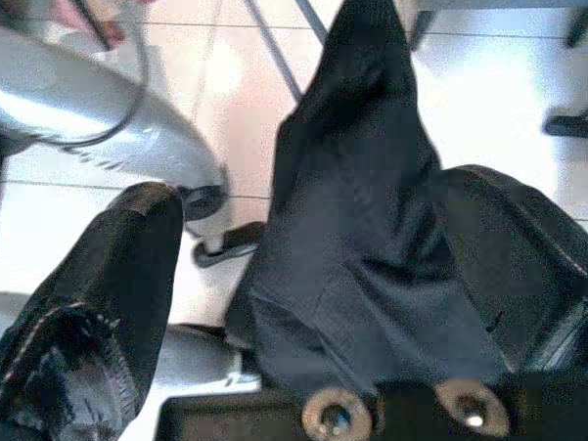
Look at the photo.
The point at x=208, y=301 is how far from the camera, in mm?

It's about 803 millimetres away.

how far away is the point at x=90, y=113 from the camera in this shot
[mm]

317 millimetres, roughly.

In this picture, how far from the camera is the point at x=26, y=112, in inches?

Around 11.3 inches.

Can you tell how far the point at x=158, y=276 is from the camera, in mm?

Its depth is about 80 millimetres.

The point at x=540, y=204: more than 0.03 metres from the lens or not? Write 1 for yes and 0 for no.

1

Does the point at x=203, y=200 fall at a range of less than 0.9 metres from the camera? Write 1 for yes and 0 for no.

1

